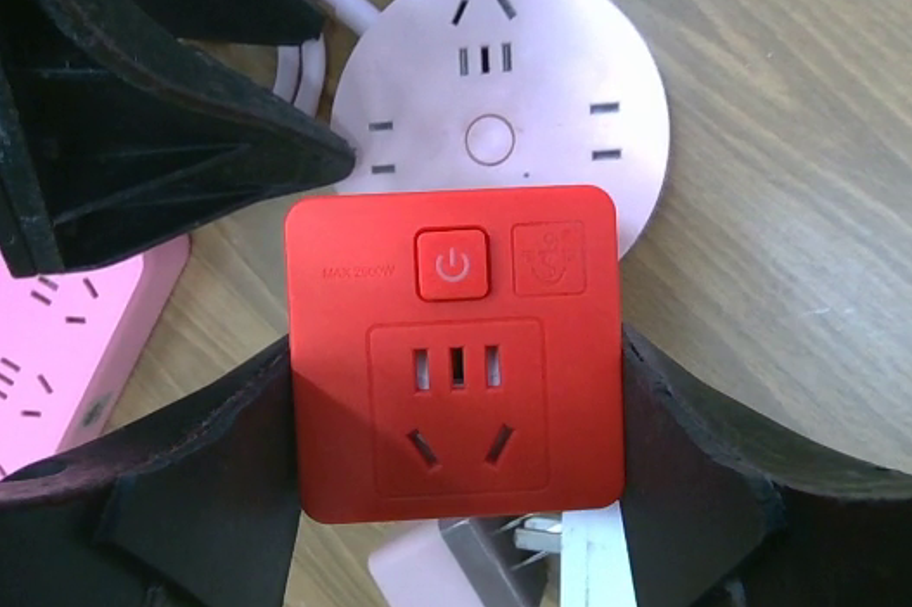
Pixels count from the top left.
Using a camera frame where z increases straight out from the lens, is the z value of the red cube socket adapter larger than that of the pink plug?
no
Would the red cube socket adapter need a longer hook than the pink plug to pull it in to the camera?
no
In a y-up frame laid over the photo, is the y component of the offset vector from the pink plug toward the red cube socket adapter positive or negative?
positive
